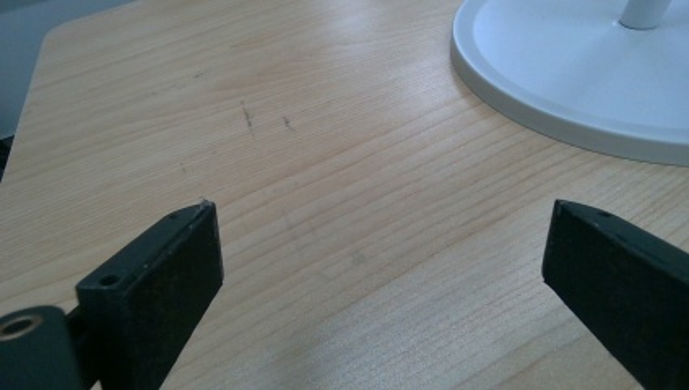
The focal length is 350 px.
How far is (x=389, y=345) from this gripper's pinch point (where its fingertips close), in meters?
0.046

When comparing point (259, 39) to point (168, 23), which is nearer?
point (259, 39)

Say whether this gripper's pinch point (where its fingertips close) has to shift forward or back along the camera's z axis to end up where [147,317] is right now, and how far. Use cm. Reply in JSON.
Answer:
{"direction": "back", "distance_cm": 4.9}

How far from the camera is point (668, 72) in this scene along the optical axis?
6.90 inches

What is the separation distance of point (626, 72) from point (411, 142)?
11.6 cm

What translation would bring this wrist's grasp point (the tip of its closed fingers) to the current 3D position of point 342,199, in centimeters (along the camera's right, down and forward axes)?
(-1.1, -0.6, 5.3)

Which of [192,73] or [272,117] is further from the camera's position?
[192,73]

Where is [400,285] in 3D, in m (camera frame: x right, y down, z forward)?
(0.022, 0.035, 0.136)

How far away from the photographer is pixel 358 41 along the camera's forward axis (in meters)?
0.258

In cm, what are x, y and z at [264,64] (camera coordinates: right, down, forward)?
(-5.9, -9.6, 25.6)

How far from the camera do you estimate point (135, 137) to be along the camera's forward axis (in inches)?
8.74

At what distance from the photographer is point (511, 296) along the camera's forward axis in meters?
0.127

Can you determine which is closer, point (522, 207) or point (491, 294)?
point (491, 294)

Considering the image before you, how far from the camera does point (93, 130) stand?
233 millimetres

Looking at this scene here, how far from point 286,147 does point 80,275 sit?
0.115 metres

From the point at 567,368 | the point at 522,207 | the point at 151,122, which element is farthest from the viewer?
the point at 151,122

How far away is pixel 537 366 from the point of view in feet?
0.368

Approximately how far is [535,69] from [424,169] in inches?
3.51

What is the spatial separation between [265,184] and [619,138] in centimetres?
16.5

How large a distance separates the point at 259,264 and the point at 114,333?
0.091m

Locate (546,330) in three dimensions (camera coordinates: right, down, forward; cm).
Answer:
(6.8, 4.6, 11.8)

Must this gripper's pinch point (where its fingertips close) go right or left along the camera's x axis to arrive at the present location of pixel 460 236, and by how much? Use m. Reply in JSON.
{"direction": "right", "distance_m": 0.038}

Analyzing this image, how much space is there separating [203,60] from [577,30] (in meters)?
0.256

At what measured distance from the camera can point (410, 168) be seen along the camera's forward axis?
173 millimetres

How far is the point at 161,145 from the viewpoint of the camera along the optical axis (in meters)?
0.213

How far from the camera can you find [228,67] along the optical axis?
0.853 ft

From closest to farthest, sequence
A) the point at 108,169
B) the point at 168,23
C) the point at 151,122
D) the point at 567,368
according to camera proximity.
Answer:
the point at 567,368 < the point at 108,169 < the point at 151,122 < the point at 168,23
